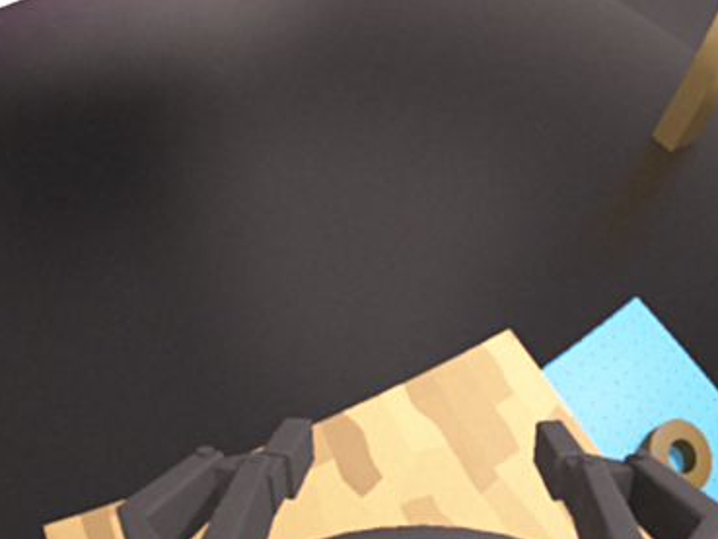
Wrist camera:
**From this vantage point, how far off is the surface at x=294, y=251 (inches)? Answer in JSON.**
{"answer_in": 55.4}

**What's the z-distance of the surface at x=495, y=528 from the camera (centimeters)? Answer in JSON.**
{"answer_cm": 28.0}

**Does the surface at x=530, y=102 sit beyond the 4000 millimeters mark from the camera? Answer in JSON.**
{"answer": false}

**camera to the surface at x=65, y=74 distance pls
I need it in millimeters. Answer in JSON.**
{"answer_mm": 1965}

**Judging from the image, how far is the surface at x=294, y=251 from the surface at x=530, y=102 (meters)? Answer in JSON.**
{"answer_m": 1.452}

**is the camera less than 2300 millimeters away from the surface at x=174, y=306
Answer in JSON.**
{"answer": true}

